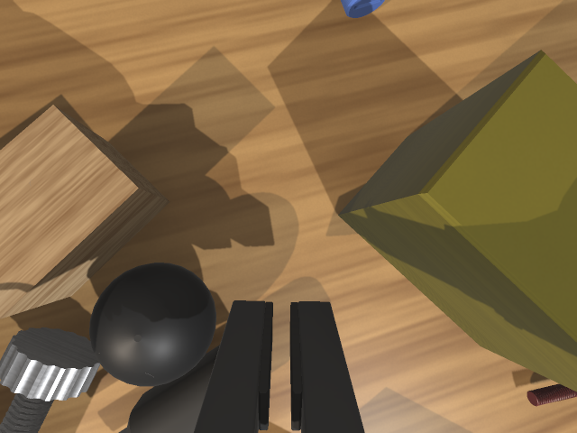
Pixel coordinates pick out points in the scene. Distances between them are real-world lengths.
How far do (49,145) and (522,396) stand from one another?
0.204 m

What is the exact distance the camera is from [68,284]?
0.395 ft

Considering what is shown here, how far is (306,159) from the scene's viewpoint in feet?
0.485

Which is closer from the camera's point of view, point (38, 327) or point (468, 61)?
point (38, 327)

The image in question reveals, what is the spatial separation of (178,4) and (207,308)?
0.409 feet

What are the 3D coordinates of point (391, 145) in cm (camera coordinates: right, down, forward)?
(4.5, -3.1, 15.2)

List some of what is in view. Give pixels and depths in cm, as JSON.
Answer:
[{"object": "block", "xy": [490, 216], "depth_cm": 7.7}, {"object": "bolt", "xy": [43, 374], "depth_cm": 10.6}, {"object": "ball", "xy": [152, 324], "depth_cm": 10.0}]

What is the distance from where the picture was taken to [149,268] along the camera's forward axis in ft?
0.368

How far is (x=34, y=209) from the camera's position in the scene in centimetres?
9.8

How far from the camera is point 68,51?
0.140 meters

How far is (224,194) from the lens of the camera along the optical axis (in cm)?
14.3

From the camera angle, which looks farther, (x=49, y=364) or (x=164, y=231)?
(x=164, y=231)

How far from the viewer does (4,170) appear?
0.098 m

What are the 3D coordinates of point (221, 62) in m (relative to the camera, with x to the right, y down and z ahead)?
(-0.028, -0.065, 0.146)

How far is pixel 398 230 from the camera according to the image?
0.345ft

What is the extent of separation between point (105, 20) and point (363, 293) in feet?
0.510

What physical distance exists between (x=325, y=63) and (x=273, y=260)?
0.289ft

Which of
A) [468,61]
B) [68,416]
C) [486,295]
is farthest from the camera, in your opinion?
[468,61]
